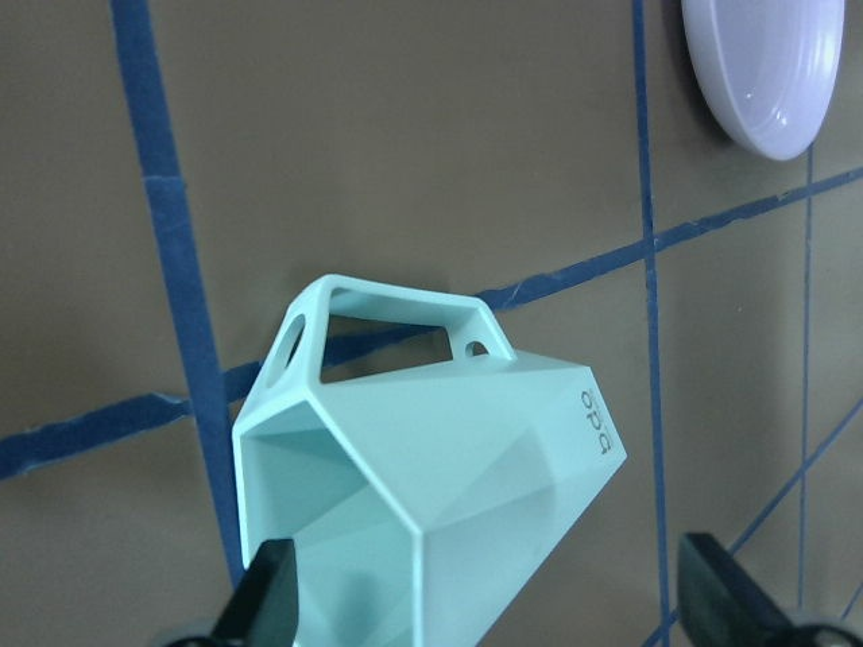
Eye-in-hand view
Checking alignment with the plate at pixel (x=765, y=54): does the arm go left or right? Answer: right
To get the plate straight ahead of the gripper, up or down in its camera view? Answer: up
Tool tip moves 50 cm along its heading. Still short of the plate afterwards? Answer: no
